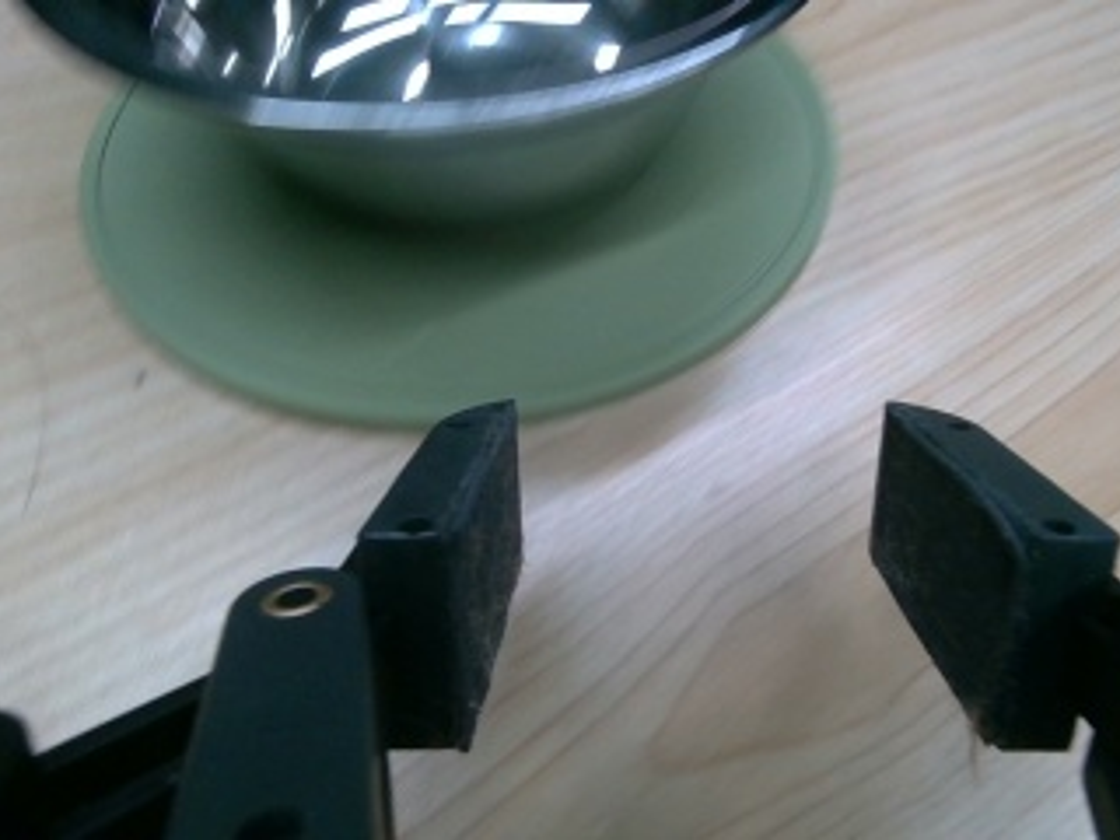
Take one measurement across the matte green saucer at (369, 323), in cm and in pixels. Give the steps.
True size ≈ 14.0 cm
Edges: (102, 272), (824, 216)
Size in the image = √((824 - 102)² + (272 - 216)²) = 724 px
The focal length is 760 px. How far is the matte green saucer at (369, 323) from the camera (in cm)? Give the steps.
Depth = focal length × true size / size in the image = 760 × 14.0 / 724 = 14.7 cm
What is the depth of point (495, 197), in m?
0.133
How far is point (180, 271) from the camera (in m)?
0.141
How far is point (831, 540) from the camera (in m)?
0.120
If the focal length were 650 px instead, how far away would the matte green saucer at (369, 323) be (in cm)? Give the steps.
Depth = focal length × true size / size in the image = 650 × 14.0 / 724 = 12.6 cm
